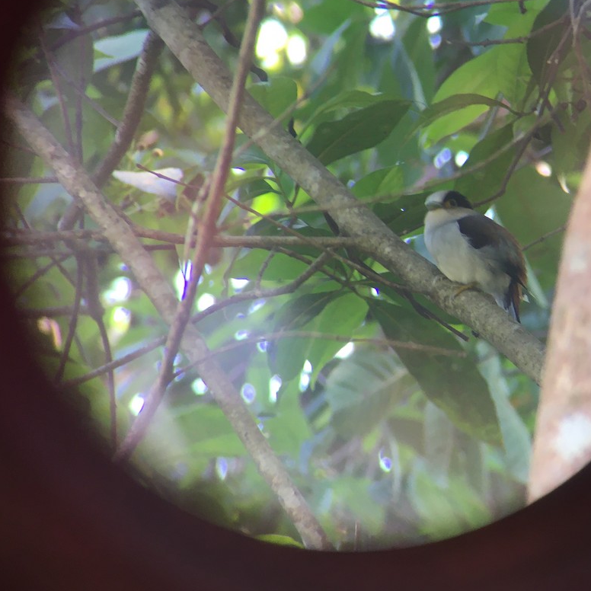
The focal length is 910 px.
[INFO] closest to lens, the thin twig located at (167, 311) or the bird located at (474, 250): The thin twig
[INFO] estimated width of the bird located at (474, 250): 6 centimetres
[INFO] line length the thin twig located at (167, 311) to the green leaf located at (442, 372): 22 centimetres
